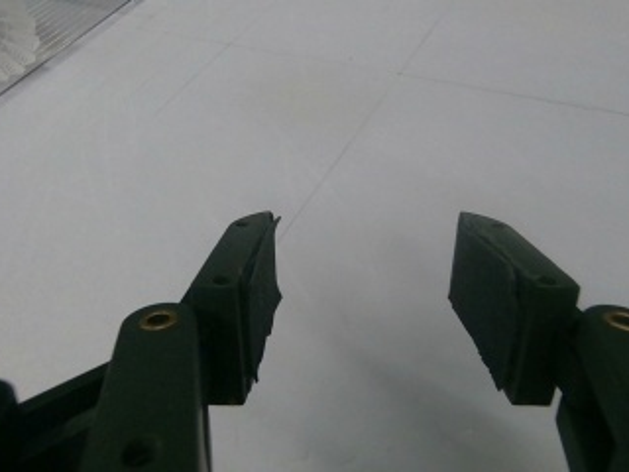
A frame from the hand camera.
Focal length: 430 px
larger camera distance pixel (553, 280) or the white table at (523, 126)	The white table at (523, 126).
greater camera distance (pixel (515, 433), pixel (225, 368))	Pixel (515, 433).
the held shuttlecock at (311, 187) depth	Not in the image.
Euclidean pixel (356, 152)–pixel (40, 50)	11 in.
